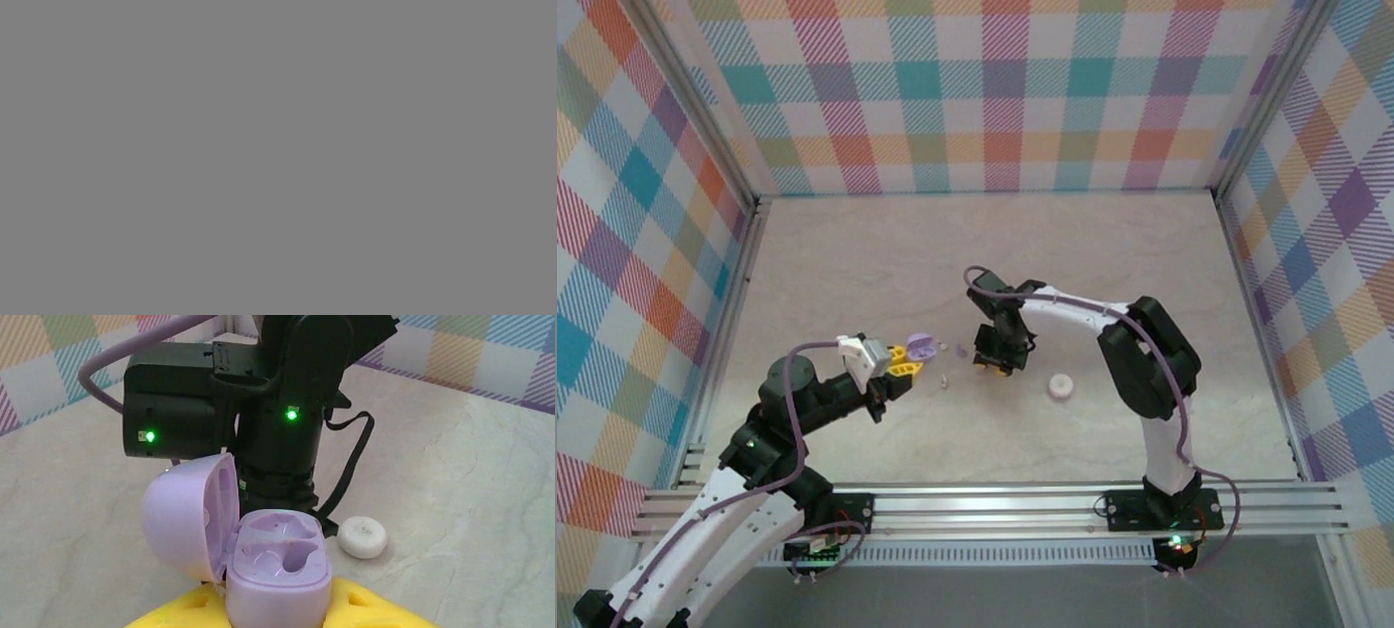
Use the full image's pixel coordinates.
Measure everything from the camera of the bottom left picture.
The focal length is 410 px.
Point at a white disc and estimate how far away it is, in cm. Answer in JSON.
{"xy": [362, 537], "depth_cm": 40.8}
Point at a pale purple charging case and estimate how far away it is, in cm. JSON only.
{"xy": [278, 595], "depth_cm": 7.1}
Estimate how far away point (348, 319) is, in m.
0.199
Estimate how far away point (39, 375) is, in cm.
64.2
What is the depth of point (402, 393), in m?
0.703
